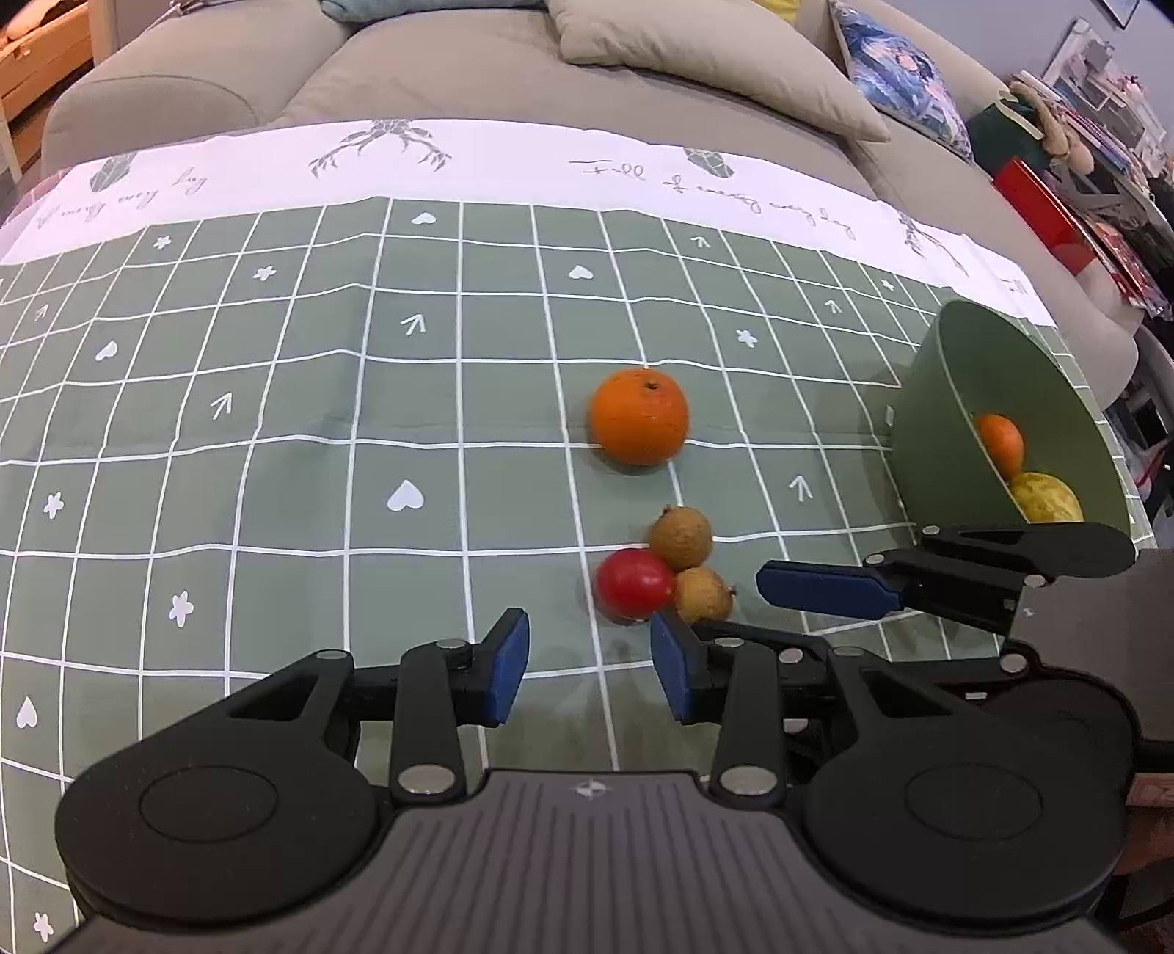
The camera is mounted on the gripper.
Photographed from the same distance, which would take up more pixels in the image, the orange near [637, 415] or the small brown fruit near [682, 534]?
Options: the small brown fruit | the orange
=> the orange
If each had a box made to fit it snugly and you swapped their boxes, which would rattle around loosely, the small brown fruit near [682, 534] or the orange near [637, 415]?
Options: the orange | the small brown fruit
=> the small brown fruit
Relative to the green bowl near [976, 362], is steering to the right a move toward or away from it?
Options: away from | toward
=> toward
